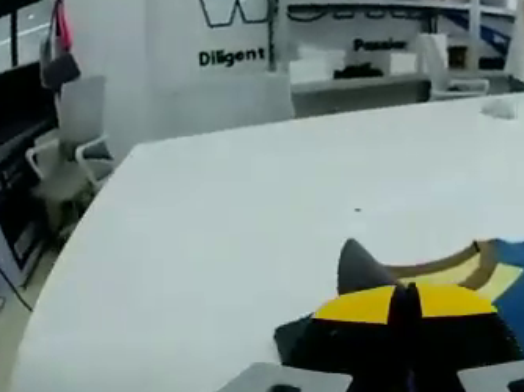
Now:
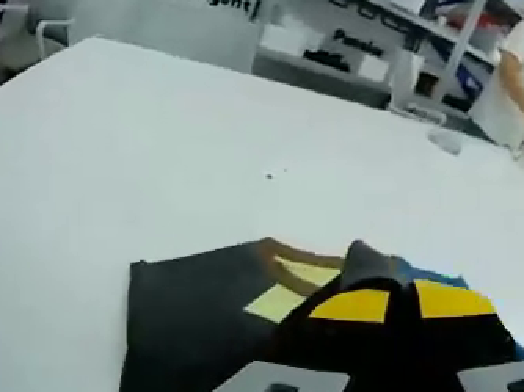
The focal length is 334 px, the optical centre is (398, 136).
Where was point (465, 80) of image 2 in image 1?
[491, 39]
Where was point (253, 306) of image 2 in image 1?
hidden
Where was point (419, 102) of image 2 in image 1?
[458, 77]
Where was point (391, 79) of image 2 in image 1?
[423, 65]
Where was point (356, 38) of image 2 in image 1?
[376, 41]
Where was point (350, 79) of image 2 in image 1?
[386, 81]
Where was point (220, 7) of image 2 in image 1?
[237, 64]
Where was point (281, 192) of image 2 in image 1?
[370, 219]
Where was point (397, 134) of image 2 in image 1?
[448, 118]
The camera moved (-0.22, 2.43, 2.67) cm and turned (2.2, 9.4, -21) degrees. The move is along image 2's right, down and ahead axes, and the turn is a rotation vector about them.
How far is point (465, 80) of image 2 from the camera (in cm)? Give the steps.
Same point in image 1: (491, 39)
Lens distortion: too large to triangulate
Depth by eye: about 362.2 cm
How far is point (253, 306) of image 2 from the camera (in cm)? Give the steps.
Same point in image 1: hidden, so can't triangulate
Depth by eye: about 20.7 cm
